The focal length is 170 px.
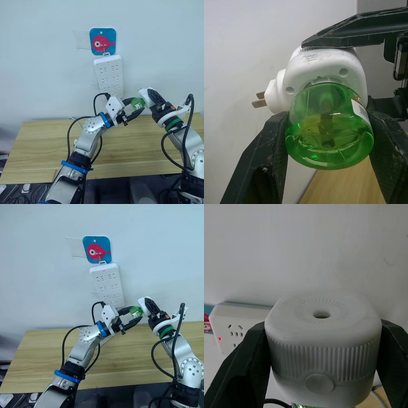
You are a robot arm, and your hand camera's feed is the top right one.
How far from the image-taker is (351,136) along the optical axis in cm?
7.6

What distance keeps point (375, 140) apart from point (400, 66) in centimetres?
6.6

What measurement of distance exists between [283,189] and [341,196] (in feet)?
1.177

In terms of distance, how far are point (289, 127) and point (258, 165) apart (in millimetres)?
24

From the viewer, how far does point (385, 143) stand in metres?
0.067

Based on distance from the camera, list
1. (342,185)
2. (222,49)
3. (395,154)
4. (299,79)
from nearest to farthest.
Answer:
(395,154)
(299,79)
(222,49)
(342,185)

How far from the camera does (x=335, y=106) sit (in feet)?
0.248

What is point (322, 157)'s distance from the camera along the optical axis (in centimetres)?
8.2

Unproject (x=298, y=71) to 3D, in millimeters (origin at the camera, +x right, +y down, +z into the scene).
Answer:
(-4, -16, 88)

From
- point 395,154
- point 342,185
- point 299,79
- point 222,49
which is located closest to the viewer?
point 395,154

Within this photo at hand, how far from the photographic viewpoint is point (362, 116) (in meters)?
0.073

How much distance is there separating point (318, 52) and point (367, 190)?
38.9cm

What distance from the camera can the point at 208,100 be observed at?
0.652ft

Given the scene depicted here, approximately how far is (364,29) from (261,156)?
0.083 m

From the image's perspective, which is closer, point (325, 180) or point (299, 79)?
point (299, 79)

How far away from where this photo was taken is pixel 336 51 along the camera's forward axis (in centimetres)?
8.9

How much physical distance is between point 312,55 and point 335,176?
1.324 feet

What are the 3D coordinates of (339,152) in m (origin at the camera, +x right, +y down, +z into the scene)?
(0.016, 0.024, 0.081)

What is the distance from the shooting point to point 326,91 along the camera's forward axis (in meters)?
0.081

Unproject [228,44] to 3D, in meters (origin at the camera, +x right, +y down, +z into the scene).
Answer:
(-0.099, -0.075, 0.219)

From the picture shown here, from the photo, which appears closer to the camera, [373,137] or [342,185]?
[373,137]

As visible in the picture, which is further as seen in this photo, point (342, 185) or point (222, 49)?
point (342, 185)

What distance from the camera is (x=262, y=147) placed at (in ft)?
0.214
